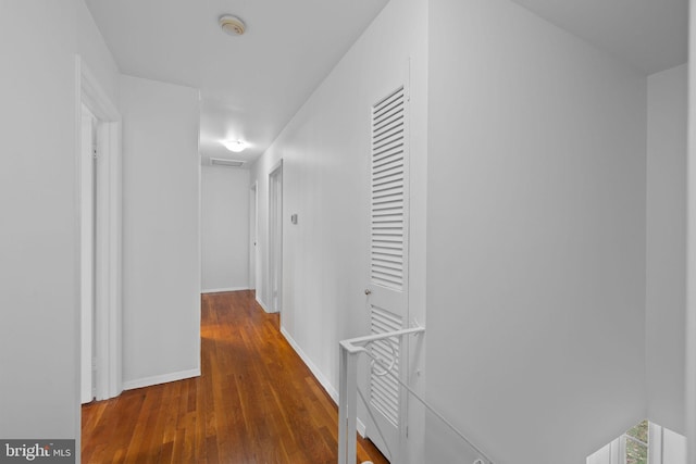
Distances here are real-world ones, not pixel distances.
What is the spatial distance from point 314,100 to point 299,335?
2295 mm

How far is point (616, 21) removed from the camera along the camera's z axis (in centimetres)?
190

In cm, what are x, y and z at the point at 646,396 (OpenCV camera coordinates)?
(238, 131, 254)

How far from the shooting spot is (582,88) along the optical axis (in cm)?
208

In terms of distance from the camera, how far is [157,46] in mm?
2197

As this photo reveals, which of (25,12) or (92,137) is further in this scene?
(92,137)

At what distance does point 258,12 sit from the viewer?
1.87 m

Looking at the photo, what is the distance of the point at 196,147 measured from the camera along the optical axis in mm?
2830

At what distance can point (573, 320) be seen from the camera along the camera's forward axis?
2.08m

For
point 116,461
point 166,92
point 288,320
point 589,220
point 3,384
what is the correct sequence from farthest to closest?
point 288,320, point 166,92, point 589,220, point 116,461, point 3,384

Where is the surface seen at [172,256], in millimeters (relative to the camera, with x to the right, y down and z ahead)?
(-1521, 217, 2752)

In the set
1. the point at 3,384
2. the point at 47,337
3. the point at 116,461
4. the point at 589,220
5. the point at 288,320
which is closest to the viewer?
the point at 3,384

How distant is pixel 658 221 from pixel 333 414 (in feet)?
9.37

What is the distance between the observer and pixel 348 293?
7.38 feet

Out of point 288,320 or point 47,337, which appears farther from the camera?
point 288,320

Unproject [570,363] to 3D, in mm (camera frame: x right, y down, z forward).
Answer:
(1446, 856, 2066)

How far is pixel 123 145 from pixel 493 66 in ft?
8.93

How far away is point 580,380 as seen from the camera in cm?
212

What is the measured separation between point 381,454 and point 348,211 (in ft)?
4.93

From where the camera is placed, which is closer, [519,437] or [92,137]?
[519,437]

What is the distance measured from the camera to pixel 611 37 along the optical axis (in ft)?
6.75

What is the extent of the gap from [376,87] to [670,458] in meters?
3.75

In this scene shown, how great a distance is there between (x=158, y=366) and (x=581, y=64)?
3.89 meters
